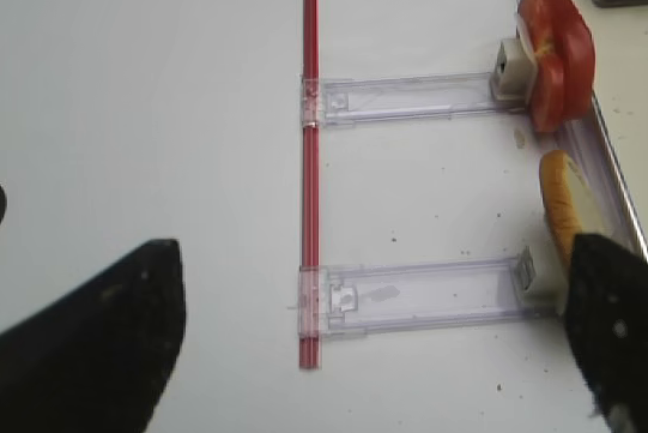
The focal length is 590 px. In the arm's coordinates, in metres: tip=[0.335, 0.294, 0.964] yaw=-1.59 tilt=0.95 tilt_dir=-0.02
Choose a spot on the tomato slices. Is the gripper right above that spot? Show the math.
Tomato slices: at (553, 60)
Where the gripper would land: (373, 424)
Gap right in the picture ≈ 0.108 m
Gap up in the picture ≈ 0.183 m
Picture right, in the arm's axes = (cos(yaw), sin(yaw)) = (cos(-1.59), sin(-1.59)) = (-0.019, -1.000)
Picture up, in the arm's axes = (-sin(yaw), cos(yaw)) = (1.000, -0.019)
Move = gap right × picture right + gap up × picture up = 0.108 × (-0.019, -1.000) + 0.183 × (1.000, -0.019) = (0.181, -0.111) m
Target = tip + move = (0.335, 0.294) + (0.181, -0.111) = (0.516, 0.183) m
Distance to move = √(0.181² + (-0.111)²) = 0.212 m
Lined up (within 0.02 m)? 0.212 ≥ 0.02, so no
